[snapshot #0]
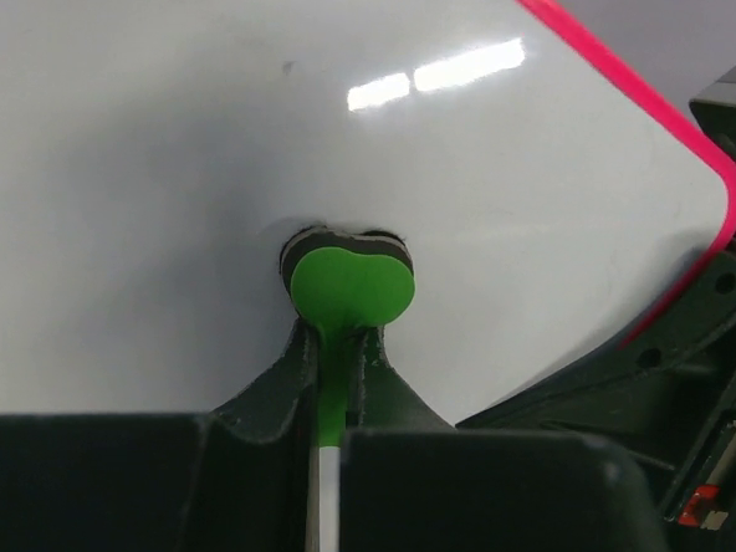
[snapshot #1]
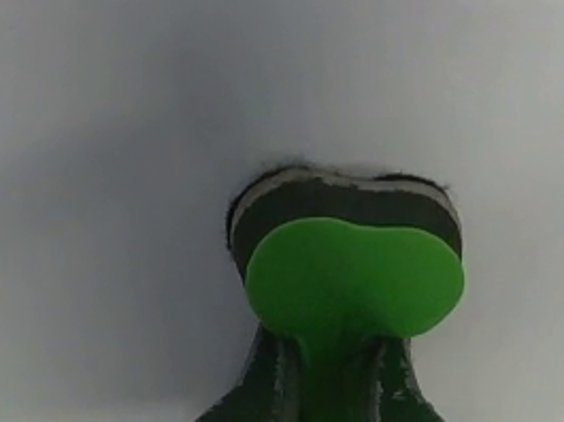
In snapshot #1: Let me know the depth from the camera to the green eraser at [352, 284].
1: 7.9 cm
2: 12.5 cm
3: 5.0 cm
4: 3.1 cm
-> 2
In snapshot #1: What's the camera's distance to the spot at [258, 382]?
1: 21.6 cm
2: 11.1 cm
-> 2
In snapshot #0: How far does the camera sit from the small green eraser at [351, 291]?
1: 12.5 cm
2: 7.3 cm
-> 1
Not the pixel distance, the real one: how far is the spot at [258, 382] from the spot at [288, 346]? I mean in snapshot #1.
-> 1.6 cm
